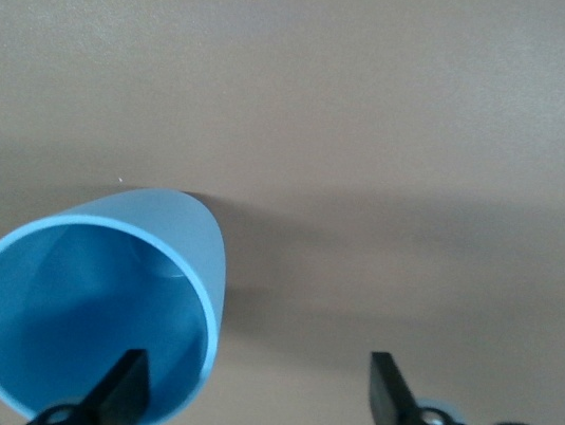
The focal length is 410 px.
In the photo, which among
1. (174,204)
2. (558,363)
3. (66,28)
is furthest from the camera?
(558,363)

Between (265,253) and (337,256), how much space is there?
41mm

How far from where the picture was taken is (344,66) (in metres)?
0.210

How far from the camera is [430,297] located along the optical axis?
24.2 cm

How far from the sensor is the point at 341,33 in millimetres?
207

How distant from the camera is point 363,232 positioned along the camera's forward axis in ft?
0.759

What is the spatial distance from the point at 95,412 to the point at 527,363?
0.253m

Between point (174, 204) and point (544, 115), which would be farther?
point (544, 115)

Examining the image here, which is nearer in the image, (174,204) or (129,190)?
(174,204)

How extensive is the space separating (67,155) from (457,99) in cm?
21.0

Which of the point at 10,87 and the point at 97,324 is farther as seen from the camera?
the point at 10,87

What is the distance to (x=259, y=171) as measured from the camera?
8.76 inches

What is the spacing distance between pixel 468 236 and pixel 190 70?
17.8 centimetres

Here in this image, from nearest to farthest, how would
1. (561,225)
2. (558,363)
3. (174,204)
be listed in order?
(174,204)
(561,225)
(558,363)

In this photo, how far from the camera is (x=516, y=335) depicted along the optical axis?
249 millimetres

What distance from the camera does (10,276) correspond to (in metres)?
0.141

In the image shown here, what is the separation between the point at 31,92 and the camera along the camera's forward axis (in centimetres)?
21.1

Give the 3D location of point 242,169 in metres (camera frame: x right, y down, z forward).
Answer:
(-0.022, -0.023, 0.222)

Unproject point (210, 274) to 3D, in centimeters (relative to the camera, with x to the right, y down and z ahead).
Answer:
(-2.5, 2.2, 14.4)

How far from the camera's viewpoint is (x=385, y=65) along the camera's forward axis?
0.691 feet

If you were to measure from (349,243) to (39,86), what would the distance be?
184 millimetres

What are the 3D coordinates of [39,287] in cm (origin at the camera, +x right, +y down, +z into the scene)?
(-9.5, 2.9, 16.0)

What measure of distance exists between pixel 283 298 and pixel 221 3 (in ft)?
0.530
